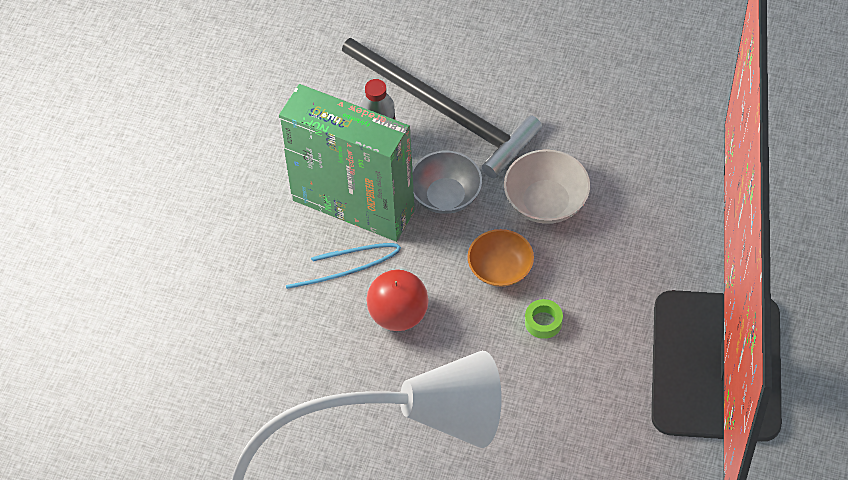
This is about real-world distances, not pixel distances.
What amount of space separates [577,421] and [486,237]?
302mm

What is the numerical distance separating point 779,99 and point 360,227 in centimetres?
65.1

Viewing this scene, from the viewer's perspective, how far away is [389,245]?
258.4 cm

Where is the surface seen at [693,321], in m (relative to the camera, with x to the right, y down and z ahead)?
(0.366, 0.111, 2.498)

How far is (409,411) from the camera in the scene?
6.582 ft

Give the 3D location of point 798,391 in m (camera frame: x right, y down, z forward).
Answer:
(0.498, 0.202, 2.448)

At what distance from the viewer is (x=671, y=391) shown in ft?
8.010

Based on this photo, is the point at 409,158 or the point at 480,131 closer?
the point at 409,158

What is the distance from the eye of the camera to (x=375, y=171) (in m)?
2.465

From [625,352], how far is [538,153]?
1.070ft

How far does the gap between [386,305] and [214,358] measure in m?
0.249

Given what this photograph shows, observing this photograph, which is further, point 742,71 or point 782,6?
point 782,6

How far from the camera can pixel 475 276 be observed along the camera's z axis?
2.558 m

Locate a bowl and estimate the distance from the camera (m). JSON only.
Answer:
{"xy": [446, 181], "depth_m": 2.641}

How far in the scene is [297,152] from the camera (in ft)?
8.264

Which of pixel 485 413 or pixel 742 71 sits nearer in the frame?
pixel 485 413

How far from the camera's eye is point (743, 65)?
2.304 metres

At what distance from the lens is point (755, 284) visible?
2.016 m
